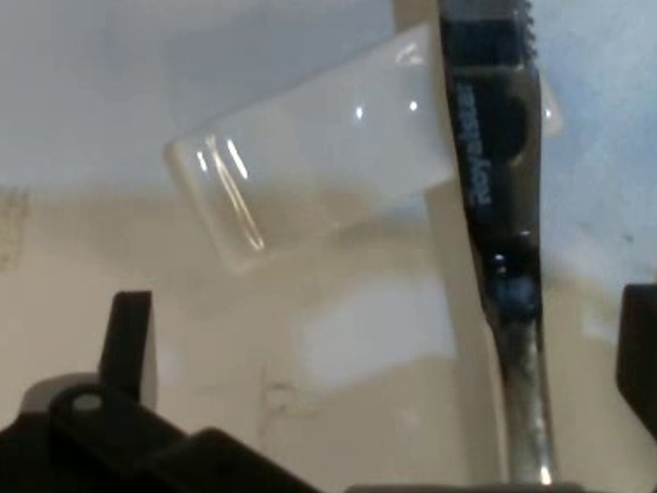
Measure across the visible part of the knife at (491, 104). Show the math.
Physical size ~ 1.8 cm
Edges: (449, 109), (540, 99)
Size in the image = sqrt((540 - 449)**2 + (109 - 99)**2) = 92 px
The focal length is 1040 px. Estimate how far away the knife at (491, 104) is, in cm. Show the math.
Depth = focal length * physical size / size in the image = 1040 * 1.8 / 92 = 20.3 cm
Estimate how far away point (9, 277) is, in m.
0.235
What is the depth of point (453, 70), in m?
0.208
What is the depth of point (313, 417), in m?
0.224
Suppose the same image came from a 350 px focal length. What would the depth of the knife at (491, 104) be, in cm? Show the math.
Depth = focal length * physical size / size in the image = 350 * 1.8 / 92 = 6.8 cm
